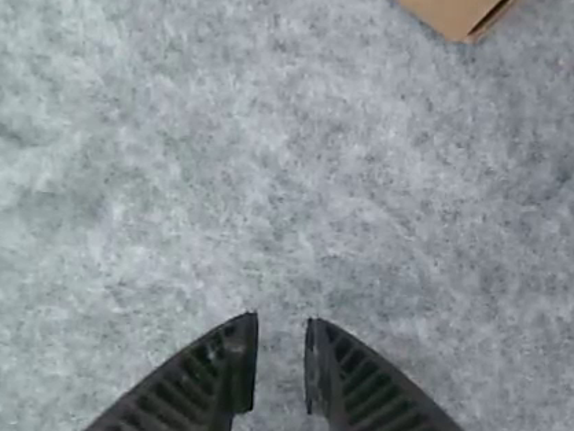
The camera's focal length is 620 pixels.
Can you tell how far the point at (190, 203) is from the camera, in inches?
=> 5.6 in from the camera.
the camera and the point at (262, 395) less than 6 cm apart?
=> no
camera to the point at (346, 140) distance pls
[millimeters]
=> The depth is 148 mm.
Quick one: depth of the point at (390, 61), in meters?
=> 0.151 m or so.
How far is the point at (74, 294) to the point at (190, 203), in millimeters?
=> Close to 32 mm.
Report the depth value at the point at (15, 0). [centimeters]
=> It's 14.4 cm away.
